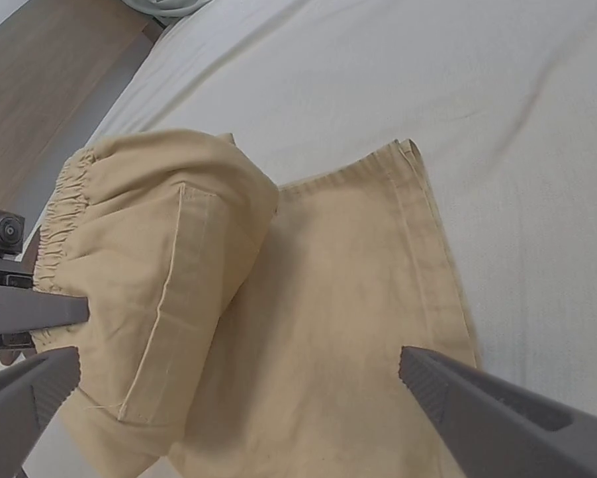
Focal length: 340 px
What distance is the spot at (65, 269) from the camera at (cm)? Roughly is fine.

about 15 centimeters

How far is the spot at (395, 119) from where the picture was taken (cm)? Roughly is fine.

about 30 centimeters

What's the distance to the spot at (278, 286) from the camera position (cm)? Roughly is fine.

about 29 centimeters

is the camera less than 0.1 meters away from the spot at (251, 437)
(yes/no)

no

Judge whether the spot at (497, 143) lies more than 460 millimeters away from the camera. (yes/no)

no

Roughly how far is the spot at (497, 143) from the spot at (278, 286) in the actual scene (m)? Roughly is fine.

about 0.20 meters

